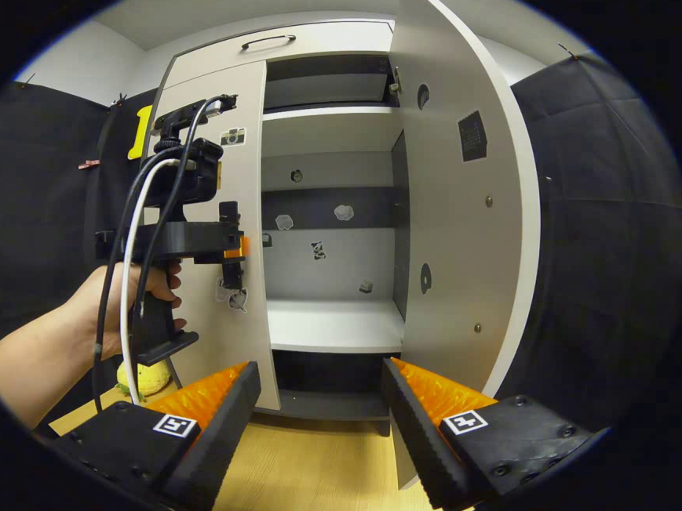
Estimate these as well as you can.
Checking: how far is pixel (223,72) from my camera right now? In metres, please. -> 0.341 m.
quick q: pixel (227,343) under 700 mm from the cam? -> Yep.
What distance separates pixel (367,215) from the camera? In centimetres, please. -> 68.9 cm.
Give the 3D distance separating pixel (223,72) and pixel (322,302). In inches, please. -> 27.6 in.
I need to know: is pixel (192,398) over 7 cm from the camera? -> Yep.
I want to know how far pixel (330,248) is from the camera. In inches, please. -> 27.7 in.
